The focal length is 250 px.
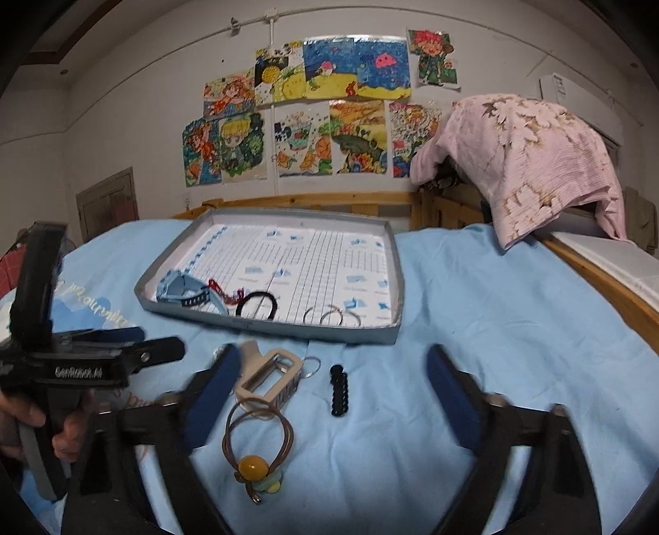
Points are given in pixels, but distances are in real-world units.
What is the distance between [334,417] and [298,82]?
128.7 centimetres

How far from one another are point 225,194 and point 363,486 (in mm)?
1344

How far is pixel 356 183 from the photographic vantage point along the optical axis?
1123 millimetres

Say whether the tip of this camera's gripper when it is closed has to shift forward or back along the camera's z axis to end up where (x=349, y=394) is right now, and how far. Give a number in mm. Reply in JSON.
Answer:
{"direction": "forward", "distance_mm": 59}

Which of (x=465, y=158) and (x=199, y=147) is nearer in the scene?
(x=465, y=158)

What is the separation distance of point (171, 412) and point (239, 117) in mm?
1336

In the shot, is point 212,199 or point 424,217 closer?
point 424,217

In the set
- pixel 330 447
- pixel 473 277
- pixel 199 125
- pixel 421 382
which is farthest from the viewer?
pixel 199 125

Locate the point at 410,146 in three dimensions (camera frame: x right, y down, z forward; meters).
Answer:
(0.363, -0.606, 1.022)

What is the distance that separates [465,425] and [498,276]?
0.912 feet

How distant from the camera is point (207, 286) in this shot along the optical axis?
29.1 cm

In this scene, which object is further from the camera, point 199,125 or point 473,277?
point 199,125

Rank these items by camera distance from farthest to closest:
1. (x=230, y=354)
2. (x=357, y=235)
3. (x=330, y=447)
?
1. (x=357, y=235)
2. (x=330, y=447)
3. (x=230, y=354)

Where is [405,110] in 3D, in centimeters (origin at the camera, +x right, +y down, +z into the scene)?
(33.7, -77.2, 95.0)

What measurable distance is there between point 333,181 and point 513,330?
1.08m

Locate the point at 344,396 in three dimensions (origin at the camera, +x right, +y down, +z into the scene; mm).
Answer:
(10, 93, 182)

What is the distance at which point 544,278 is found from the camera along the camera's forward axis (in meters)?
0.24

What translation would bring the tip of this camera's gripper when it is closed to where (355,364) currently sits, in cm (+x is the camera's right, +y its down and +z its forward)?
(2.1, 4.5, 9.6)

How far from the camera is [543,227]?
0.35 m

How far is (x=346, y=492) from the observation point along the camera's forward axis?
10.7 cm

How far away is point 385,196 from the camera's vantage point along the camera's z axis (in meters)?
1.10

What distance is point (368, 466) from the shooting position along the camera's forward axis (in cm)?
12.2

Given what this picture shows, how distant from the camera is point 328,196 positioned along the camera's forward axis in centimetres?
112.6

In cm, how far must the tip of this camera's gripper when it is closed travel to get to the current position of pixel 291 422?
7.8

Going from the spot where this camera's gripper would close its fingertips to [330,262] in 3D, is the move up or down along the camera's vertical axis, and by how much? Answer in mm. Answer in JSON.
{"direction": "up", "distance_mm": 58}

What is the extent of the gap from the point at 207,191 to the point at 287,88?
0.68 metres

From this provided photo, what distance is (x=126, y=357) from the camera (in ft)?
0.33
